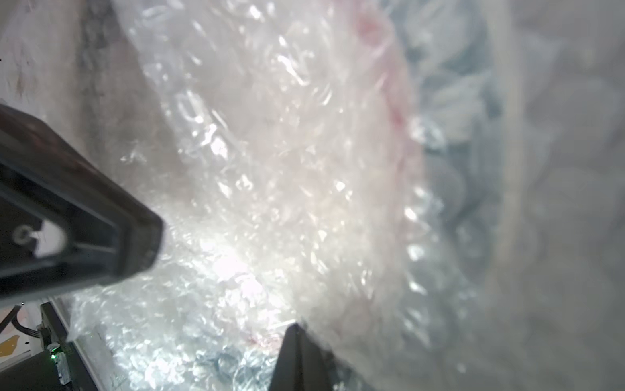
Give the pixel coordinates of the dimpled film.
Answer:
(253, 135)

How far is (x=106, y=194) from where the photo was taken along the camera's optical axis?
0.070 m

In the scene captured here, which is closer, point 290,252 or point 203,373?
point 290,252

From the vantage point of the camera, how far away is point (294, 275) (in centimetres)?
9.9

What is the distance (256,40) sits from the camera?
0.068m

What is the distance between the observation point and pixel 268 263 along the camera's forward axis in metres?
0.105

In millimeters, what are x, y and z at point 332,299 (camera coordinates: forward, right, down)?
(93, 6, 33)

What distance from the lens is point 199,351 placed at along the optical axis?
148 millimetres

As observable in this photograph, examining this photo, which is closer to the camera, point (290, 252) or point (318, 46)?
point (318, 46)

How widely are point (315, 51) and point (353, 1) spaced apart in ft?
0.042

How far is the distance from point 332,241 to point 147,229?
0.054 m

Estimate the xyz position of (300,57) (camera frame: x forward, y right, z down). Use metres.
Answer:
(0.066, -0.003, -0.032)

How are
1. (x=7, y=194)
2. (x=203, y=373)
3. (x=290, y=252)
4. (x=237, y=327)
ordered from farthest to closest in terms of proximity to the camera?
(x=203, y=373) > (x=237, y=327) > (x=290, y=252) > (x=7, y=194)

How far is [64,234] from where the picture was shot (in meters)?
0.064

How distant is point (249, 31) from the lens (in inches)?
2.69

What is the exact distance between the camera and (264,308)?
4.51 inches

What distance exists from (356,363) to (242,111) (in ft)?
0.282

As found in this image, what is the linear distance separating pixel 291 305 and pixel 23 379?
41.7 centimetres
